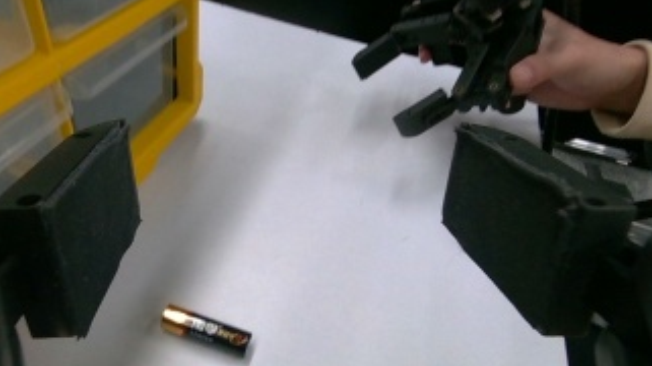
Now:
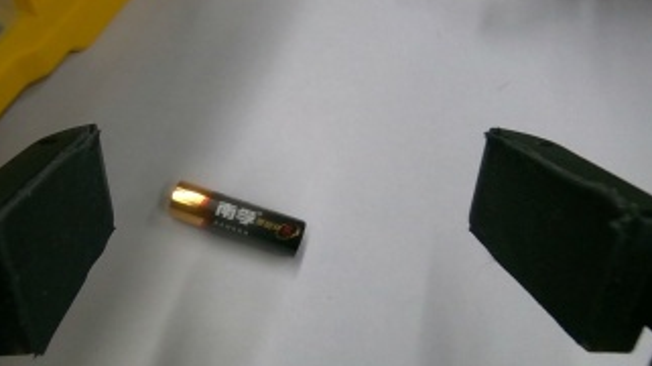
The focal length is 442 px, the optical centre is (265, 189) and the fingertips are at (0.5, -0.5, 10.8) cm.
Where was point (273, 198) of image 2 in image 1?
[232, 317]
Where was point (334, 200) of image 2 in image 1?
[274, 320]
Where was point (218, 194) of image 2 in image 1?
[193, 312]
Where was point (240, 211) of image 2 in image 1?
[207, 325]
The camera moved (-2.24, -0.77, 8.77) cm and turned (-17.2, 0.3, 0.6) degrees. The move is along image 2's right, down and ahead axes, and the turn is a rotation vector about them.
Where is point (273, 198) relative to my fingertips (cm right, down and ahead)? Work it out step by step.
In image 1: (232, 317)
Lens distortion: small
Corrected for the turn = (232, 317) rotated by (17.2, -0.3, -0.6) degrees = (232, 181)
Parallax in x = 232 - 273 = -41 px
Pixels from centre = 232 - 265 = -33 px
Depth = (focal length × move right - pixels from centre × move ahead) / parallax = (442 × (-2.24) - (-33) × 8.77) / (-41) = (-990.08 - (-289.41)) / (-41) = -700.67 / (-41) = 17.1 cm
Right of the camera = (x - centre x) × depth / focal length = (273 - 265) × 17.1 / 442 = 0.3 cm
Down from the camera = (y - centre y) × depth / focal length = (198 - 189) × 17.1 / 442 = 0.3 cm
From the fingertips = (right, down, depth) - fingertips = (0.3, 0.3, 17.1) - (0.5, -0.5, 10.8) = (-0.2, 0.8, 6.3) cm
If I closed now, would that point be between the fingertips? no
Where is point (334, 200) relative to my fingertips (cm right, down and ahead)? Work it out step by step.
In image 1: (274, 320)
Lens distortion: small
Corrected for the turn = (274, 320) rotated by (17.2, -0.3, -0.6) degrees = (272, 184)
Parallax in x = 272 - 334 = -62 px
Pixels from centre = 272 - 265 = 7 px
Depth = (focal length × move right - pixels from centre × move ahead) / parallax = (442 × (-2.24) - 7 × 8.77) / (-62) = (-990.08 - 61.39) / (-62) = -1051.47 / (-62) = 17.0 cm
Right of the camera = (x - centre x) × depth / focal length = (334 - 265) × 17.0 / 442 = 2.7 cm
Down from the camera = (y - centre y) × depth / focal length = (200 - 189) × 17.0 / 442 = 0.4 cm
From the fingertips = (right, down, depth) - fingertips = (2.7, 0.4, 17.0) - (0.5, -0.5, 10.8) = (2.2, 0.9, 6.2) cm
If I closed now, would that point be between the fingertips? no
